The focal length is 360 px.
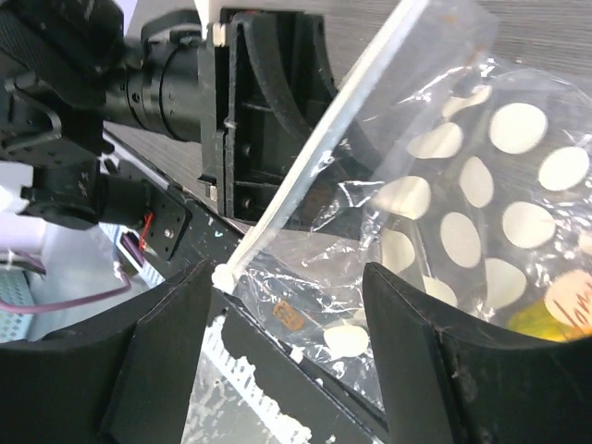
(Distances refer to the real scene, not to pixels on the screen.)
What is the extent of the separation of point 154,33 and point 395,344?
222 millimetres

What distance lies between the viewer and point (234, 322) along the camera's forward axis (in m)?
0.365

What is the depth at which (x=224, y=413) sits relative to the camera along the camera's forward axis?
359mm

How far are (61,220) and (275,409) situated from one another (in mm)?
296

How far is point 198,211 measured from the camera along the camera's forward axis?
16.69 inches

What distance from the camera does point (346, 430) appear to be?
0.911 ft

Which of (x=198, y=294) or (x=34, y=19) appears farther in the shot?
(x=34, y=19)

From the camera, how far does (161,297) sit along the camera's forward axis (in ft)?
0.338

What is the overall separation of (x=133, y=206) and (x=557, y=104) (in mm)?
430

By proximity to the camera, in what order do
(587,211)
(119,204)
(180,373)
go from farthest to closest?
(119,204)
(587,211)
(180,373)

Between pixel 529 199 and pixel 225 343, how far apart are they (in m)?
0.293

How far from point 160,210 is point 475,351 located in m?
0.444

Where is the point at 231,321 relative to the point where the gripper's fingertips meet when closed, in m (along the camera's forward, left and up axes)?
(0.218, 0.058, -0.078)

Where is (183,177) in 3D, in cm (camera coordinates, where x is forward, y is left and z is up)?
(45.3, 13.4, 6.1)

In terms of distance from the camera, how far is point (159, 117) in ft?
0.688

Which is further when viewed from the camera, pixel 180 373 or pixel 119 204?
pixel 119 204

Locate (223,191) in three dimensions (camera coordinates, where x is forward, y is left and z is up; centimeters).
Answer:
(19.1, 3.5, 1.8)

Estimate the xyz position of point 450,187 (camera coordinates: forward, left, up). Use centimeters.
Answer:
(24.6, -10.9, 2.6)

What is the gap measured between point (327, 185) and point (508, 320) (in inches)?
5.38

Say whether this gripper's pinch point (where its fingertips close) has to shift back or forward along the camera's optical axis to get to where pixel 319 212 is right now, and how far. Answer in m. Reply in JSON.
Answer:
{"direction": "forward", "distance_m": 0.047}

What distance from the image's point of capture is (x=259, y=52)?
15.3cm

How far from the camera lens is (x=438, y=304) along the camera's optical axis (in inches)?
3.79

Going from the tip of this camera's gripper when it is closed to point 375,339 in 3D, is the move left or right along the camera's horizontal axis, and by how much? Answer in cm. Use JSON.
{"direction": "right", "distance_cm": 3.2}

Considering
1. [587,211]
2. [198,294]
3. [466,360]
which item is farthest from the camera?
[587,211]

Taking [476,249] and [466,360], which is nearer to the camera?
[466,360]

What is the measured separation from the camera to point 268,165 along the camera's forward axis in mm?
190

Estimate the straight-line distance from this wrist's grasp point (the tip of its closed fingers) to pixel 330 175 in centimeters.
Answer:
6.3
